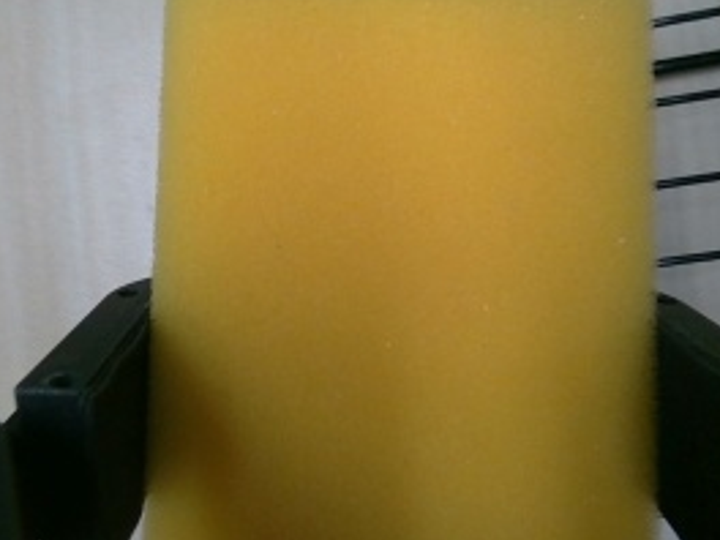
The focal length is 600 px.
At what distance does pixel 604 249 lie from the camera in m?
0.07

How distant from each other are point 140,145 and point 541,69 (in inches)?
5.58

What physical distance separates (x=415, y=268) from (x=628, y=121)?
0.03 m

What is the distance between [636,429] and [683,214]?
0.375ft

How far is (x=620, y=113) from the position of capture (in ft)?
0.24

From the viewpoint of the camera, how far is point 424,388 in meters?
0.07

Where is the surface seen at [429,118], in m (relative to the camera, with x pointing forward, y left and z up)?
(0.070, -0.008, 0.018)

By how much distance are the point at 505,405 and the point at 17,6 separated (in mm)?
200

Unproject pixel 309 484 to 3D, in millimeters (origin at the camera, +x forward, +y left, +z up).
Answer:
(68, 6, -25)

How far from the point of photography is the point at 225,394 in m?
0.07

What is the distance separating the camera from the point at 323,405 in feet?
0.23

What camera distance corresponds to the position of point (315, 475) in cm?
6.8

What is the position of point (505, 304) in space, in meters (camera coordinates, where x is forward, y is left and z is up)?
(0.070, -0.017, -0.004)

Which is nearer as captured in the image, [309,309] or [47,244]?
[309,309]

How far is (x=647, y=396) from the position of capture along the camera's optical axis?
0.240ft

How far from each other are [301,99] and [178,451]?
44 mm

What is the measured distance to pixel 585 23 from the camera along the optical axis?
7.1 cm

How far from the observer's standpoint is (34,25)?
0.18 meters

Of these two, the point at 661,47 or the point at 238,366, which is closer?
the point at 238,366

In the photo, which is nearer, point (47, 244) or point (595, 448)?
point (595, 448)
